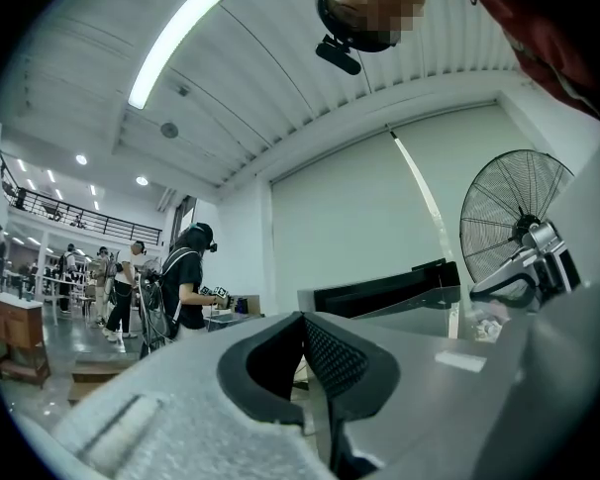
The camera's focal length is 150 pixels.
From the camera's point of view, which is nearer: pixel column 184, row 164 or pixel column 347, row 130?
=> Pixel column 347, row 130.
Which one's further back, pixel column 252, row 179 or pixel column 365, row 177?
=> Pixel column 252, row 179.
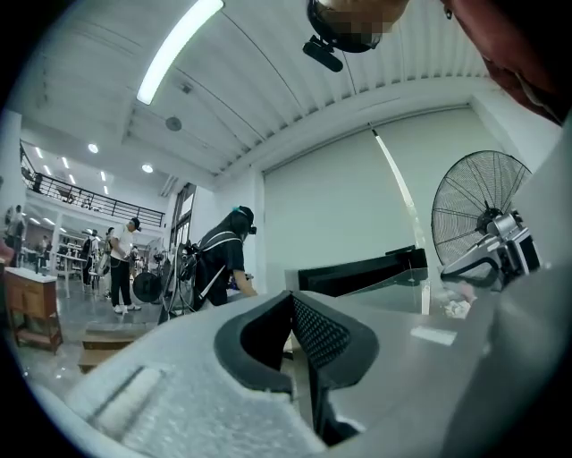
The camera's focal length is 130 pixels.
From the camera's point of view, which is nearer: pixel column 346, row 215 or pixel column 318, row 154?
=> Pixel column 346, row 215.
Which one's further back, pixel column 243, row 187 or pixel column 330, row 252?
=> Pixel column 243, row 187.
